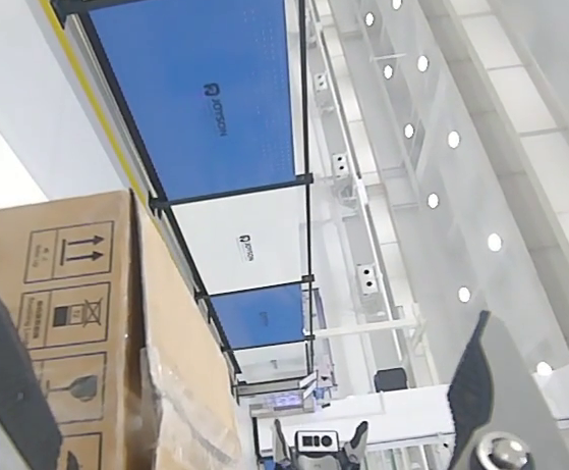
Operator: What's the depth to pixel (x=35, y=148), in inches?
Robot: 73.0
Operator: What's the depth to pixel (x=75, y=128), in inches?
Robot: 92.0
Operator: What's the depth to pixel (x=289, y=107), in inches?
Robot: 117.7
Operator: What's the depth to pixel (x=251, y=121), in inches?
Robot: 119.8
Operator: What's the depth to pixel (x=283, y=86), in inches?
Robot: 112.5
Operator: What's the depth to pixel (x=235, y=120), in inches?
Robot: 118.8
